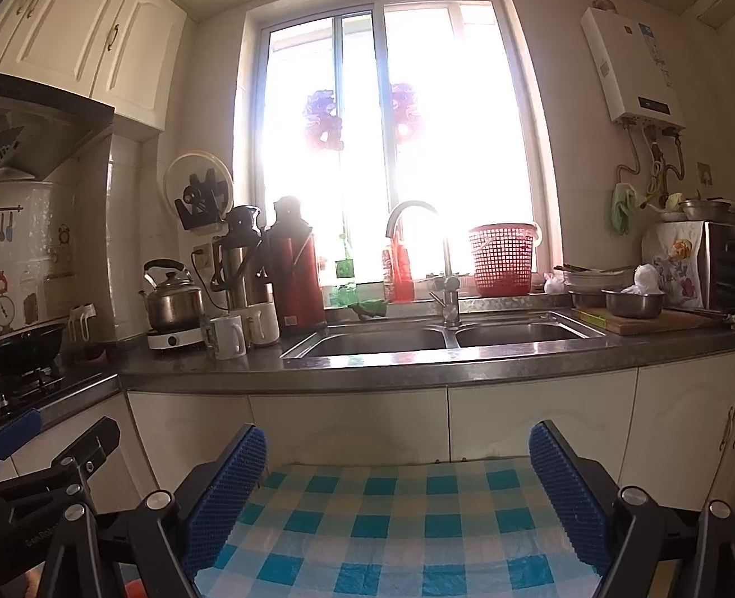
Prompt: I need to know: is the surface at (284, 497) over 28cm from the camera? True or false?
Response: True.

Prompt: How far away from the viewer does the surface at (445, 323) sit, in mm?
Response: Approx. 981mm.

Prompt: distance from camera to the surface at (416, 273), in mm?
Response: Approx. 1210mm.

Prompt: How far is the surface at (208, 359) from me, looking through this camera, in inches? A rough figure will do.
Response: Approx. 31in.

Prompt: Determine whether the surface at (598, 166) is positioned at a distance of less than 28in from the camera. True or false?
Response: False.

